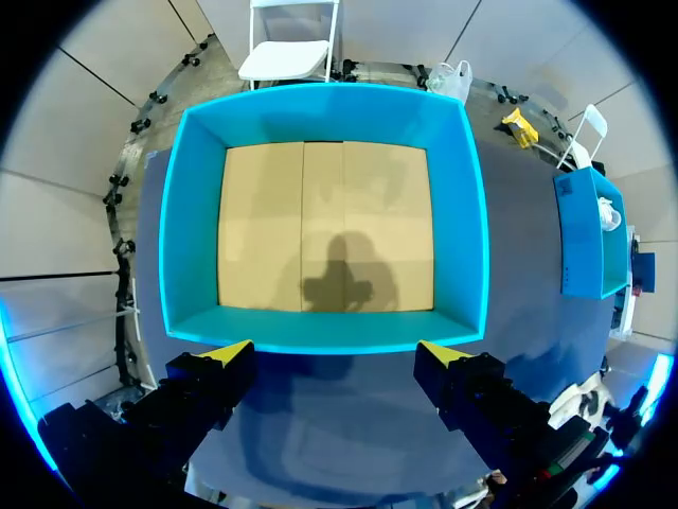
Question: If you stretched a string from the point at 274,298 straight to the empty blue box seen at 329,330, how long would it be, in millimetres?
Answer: 122

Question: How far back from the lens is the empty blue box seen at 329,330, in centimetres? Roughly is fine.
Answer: 26

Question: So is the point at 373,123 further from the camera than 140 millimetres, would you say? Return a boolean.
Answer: true

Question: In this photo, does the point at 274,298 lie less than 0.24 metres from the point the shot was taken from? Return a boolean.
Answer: false

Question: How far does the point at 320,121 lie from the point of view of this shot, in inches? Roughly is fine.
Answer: 11

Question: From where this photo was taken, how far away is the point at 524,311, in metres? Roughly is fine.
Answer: 0.35

